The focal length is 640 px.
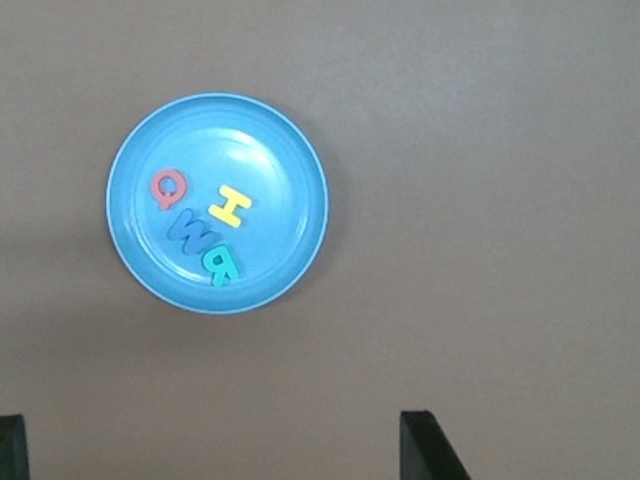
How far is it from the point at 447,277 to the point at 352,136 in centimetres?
15.7

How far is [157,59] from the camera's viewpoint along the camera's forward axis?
559 millimetres

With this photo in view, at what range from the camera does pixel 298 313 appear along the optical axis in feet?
1.97

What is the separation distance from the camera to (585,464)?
0.64 m

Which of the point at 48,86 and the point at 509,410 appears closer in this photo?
the point at 48,86

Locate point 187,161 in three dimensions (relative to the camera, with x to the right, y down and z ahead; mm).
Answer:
(-122, -72, 568)

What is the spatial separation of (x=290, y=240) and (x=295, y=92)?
13.5 centimetres

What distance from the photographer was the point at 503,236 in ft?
1.97

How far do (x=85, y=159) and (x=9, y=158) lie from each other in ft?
0.24

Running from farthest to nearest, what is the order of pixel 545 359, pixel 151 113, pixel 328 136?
1. pixel 545 359
2. pixel 328 136
3. pixel 151 113

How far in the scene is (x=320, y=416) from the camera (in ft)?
2.03

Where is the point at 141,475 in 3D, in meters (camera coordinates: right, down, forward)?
(-0.174, 0.229, 0.618)

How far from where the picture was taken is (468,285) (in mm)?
607

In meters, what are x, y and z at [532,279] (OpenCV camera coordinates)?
(0.195, 0.035, 0.609)

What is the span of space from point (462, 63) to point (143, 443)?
467 millimetres

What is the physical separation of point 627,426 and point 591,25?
373 mm

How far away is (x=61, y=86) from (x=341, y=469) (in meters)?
0.45

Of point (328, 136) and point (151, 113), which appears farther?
point (328, 136)

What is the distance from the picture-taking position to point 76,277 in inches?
23.02

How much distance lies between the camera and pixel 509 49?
0.58 meters

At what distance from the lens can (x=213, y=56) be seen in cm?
56.1

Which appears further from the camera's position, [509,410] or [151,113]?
[509,410]

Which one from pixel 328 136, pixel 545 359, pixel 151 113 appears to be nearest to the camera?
pixel 151 113
